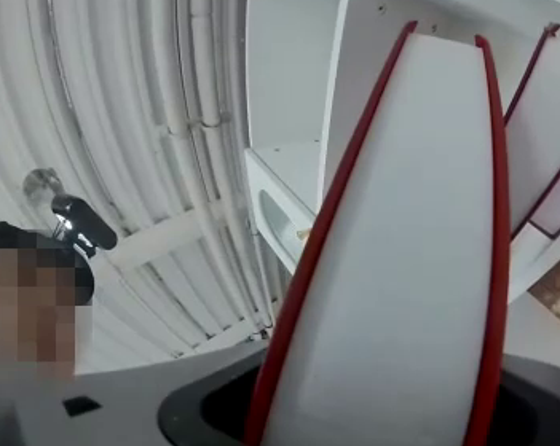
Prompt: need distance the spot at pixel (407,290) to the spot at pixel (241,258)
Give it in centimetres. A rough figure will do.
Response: 182 cm.

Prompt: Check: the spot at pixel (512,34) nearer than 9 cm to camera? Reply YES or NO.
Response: NO.

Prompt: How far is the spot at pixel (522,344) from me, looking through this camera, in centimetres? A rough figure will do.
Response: 23 cm.

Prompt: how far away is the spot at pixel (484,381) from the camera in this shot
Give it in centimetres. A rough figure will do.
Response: 4 cm.

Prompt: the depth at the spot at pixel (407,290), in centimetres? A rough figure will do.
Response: 6 cm.

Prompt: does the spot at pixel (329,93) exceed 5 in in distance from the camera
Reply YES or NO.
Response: YES.

